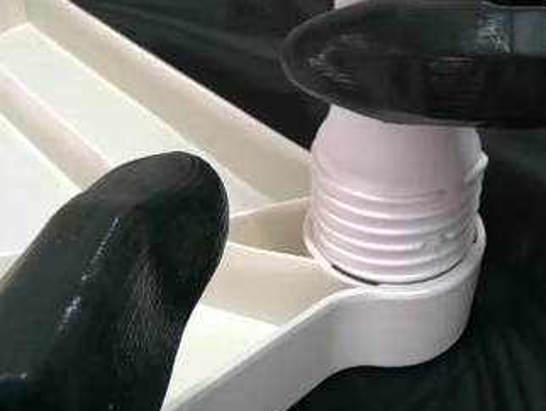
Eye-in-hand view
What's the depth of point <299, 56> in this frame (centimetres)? 14.6
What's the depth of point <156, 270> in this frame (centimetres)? 7.9
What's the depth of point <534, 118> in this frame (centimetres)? 12.8
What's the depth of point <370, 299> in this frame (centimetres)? 19.0
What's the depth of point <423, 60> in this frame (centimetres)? 12.7
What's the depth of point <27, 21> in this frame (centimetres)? 38.7
